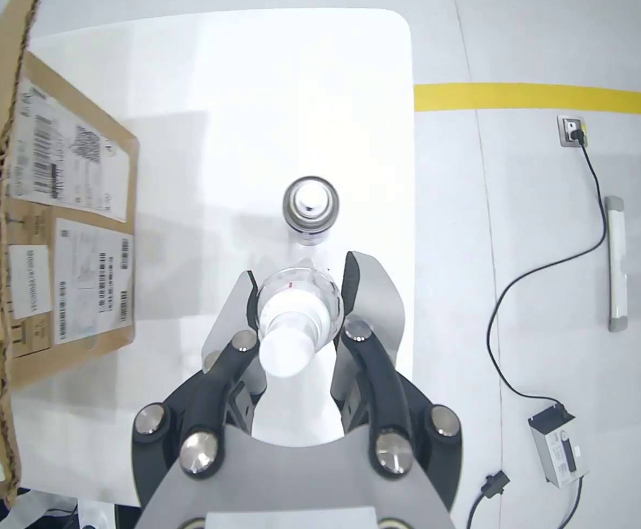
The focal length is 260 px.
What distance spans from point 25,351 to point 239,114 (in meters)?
0.279

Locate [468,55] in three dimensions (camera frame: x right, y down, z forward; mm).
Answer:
(534, -751, 896)

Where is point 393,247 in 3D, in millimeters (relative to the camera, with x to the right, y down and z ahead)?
(77, -16, 286)

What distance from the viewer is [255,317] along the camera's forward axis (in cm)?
10.9

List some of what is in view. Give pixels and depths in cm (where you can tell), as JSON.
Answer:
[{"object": "counter", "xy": [212, 154], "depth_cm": 28.3}, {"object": "standing can", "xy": [310, 206], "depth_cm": 17.8}, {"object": "clear bottle", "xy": [297, 301]}]

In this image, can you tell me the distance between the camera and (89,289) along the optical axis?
8.42 inches

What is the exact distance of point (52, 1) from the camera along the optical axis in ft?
2.767

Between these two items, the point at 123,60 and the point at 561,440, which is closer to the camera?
the point at 123,60

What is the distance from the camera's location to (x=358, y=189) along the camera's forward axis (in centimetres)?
28.6

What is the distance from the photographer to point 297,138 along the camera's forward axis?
285 mm

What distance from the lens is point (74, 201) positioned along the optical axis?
191 millimetres

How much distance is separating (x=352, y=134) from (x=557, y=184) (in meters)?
1.001

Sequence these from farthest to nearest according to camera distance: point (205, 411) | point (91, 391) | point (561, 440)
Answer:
point (561, 440) > point (91, 391) > point (205, 411)

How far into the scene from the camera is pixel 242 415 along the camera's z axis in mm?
83

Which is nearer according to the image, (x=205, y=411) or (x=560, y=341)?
(x=205, y=411)

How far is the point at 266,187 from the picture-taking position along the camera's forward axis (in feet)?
0.931

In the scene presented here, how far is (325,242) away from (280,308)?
0.637 feet

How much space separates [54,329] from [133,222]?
0.455 feet
